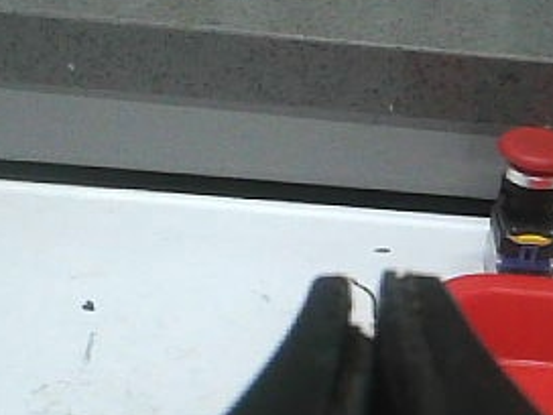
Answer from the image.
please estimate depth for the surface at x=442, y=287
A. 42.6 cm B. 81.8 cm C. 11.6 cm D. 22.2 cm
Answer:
C
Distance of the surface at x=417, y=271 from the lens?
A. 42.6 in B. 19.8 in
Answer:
B
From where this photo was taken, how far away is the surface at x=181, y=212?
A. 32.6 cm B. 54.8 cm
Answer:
B
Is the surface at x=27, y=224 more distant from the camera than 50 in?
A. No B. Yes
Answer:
A
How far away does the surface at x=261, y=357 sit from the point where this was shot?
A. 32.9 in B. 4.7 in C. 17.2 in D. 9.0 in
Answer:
C
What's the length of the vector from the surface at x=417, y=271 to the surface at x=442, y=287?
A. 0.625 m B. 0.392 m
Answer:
B
